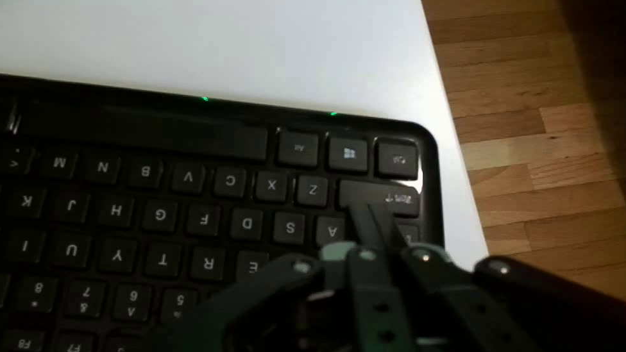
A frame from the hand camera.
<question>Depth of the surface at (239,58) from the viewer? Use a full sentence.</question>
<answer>The depth of the surface at (239,58) is 249 millimetres.</answer>
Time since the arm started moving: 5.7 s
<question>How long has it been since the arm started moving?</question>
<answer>It has been 5.7 seconds since the arm started moving.</answer>
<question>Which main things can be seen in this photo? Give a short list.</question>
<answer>Keyboard, white tabletop, wooden floor, gripper</answer>
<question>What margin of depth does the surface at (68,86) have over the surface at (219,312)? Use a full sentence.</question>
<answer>In this image, the surface at (68,86) is behind the surface at (219,312) by roughly 119 millimetres.</answer>
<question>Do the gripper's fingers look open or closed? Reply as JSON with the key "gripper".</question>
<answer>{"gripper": "closed"}</answer>
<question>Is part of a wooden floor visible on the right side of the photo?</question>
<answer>Yes, it is.</answer>
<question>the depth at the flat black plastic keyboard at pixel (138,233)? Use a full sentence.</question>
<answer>Looking through the camera, the flat black plastic keyboard at pixel (138,233) is about 199 millimetres away.</answer>
